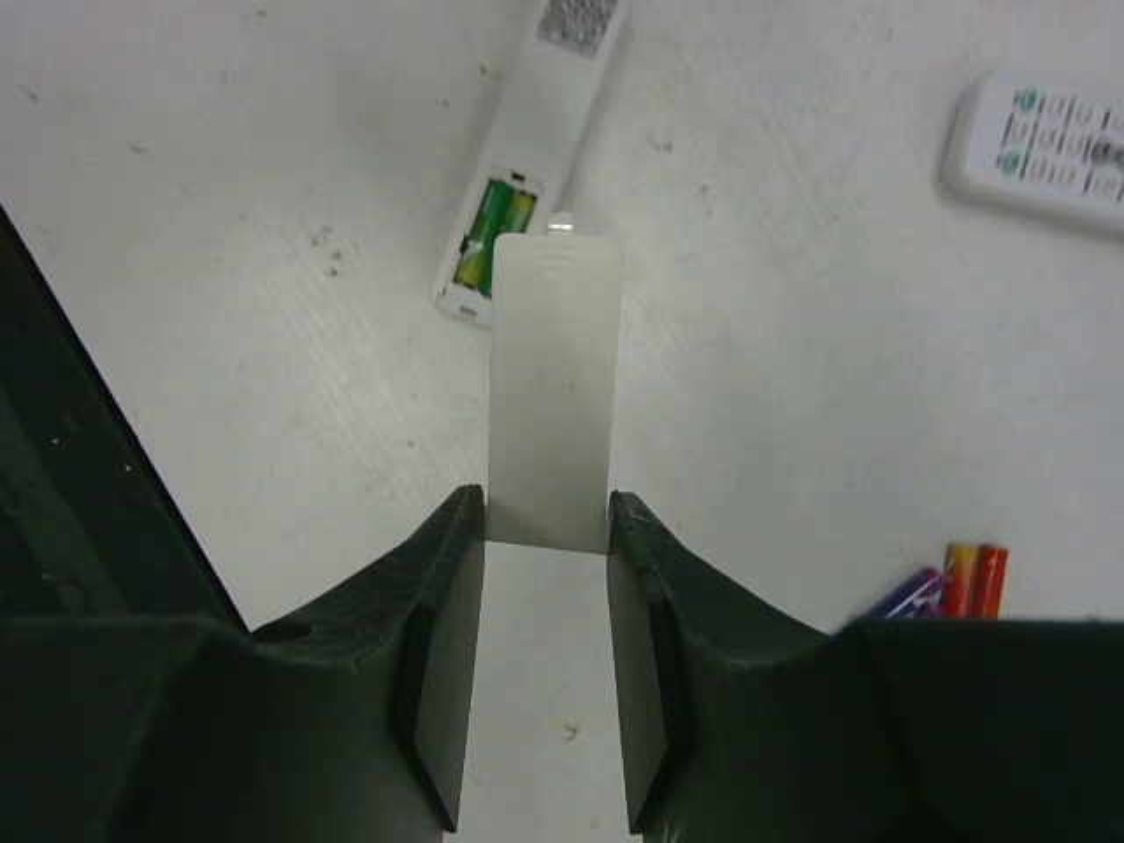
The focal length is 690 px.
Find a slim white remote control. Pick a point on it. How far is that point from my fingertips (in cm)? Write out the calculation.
Where the fingertips would meet: at (544, 506), depth ≈ 14.9 cm
Slim white remote control: at (1037, 148), depth ≈ 27.2 cm
Forward = object depth − fingertip depth = 27.2 − 14.9 = 12.3 cm
Right of the fingertips ≈ 19.4 cm
Down from the fingertips ≈ -12.6 cm
Distance = √(forward² + right² + down²) = √(12.3² + 19.4² + (-12.6)²) = 26.2 cm
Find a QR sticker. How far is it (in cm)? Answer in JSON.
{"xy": [575, 25], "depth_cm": 27.2}
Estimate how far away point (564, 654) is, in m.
0.310
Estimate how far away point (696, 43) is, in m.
0.292
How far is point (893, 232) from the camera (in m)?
0.296
